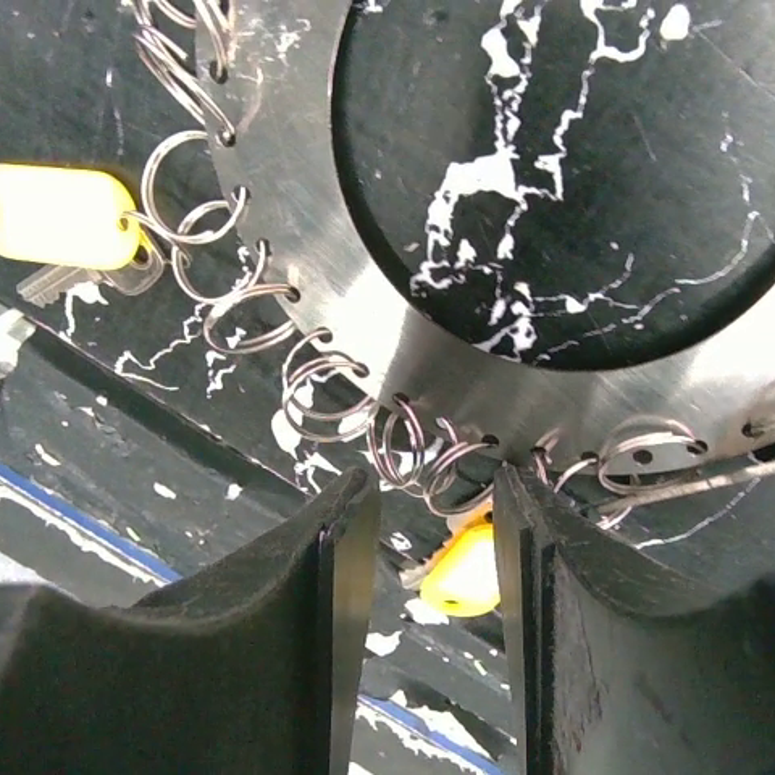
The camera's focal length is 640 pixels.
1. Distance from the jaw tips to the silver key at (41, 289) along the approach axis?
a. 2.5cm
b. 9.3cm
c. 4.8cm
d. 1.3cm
c
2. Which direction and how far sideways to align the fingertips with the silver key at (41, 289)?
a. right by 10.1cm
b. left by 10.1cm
b
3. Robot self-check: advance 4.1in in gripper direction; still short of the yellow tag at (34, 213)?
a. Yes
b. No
b
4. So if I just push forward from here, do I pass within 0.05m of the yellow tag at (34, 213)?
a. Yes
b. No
b
